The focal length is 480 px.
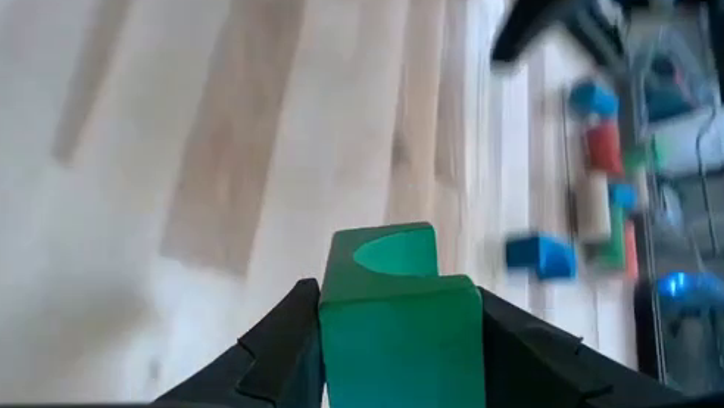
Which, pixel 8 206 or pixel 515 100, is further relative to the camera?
pixel 515 100

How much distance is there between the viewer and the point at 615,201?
1.662 feet

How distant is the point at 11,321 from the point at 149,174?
8.0cm

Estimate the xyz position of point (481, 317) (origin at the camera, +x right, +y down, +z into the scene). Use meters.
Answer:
(0.022, 0.021, 0.086)

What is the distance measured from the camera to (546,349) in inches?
2.82

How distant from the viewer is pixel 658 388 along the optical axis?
0.061 metres

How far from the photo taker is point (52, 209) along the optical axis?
0.187m

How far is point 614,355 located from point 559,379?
0.507 metres

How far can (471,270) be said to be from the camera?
36.2 centimetres

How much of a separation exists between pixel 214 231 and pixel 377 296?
0.539ft

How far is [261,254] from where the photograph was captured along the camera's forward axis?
0.807ft

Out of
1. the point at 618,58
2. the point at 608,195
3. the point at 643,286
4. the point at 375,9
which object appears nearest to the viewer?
the point at 375,9

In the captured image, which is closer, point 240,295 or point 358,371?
point 358,371

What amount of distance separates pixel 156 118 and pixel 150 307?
88 mm

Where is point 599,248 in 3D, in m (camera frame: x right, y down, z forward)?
(0.244, 0.046, 0.494)

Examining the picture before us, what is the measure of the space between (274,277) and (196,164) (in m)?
0.069

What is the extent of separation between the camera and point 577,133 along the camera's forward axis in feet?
1.810

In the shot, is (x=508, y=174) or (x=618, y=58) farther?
(x=618, y=58)

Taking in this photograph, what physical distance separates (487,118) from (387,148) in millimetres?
140

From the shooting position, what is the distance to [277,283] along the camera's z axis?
0.814 ft

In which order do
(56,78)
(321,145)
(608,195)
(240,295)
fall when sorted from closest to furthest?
(56,78) → (240,295) → (321,145) → (608,195)

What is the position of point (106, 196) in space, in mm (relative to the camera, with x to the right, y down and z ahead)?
(-110, -3, 202)

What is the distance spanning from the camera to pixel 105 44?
0.217 m
